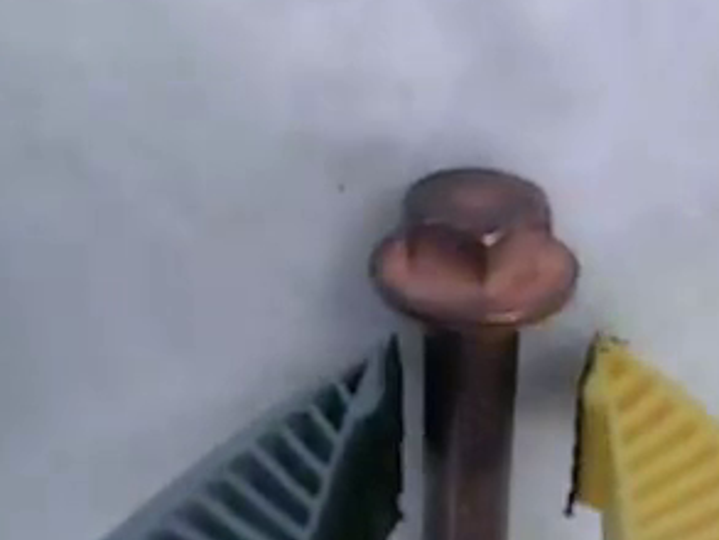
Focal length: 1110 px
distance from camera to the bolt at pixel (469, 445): 117 millimetres.
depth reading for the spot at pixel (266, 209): 123 millimetres.
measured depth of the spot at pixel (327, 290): 126 millimetres.
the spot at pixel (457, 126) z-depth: 117 millimetres.
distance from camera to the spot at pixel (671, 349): 123 millimetres.
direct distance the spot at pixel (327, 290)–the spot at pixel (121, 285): 23 millimetres.
